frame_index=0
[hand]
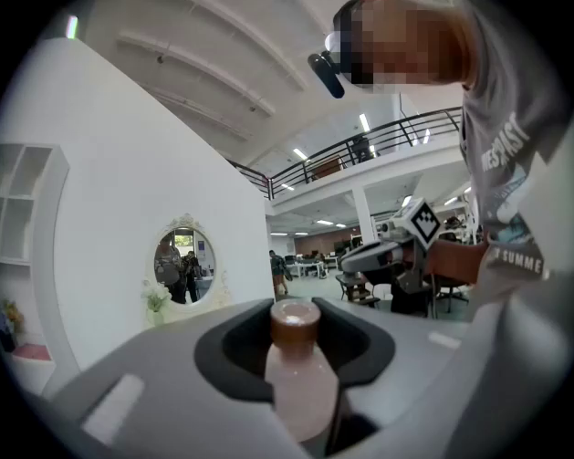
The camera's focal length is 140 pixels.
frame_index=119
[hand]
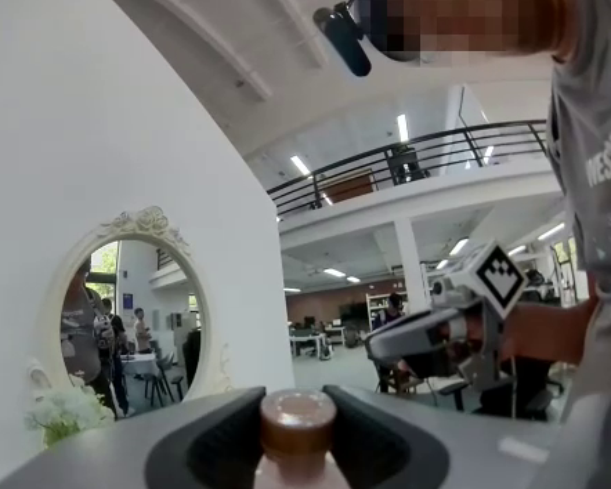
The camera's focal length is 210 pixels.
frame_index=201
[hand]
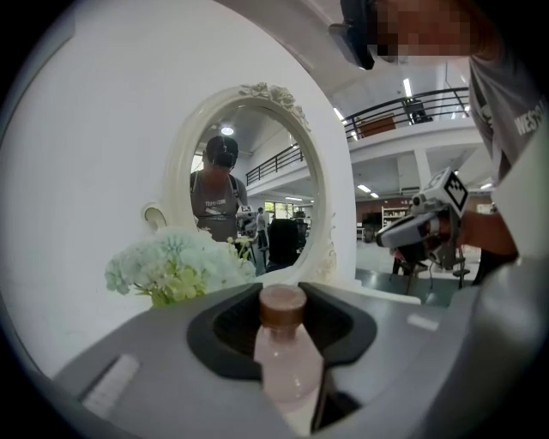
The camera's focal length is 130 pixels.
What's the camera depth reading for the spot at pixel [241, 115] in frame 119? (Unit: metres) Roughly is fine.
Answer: 4.4
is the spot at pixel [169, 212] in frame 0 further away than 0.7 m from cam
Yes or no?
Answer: Yes
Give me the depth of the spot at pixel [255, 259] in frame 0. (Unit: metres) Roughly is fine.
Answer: 1.5
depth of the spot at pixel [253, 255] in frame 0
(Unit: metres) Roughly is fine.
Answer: 1.5
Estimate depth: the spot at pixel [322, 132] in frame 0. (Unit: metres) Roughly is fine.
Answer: 4.2
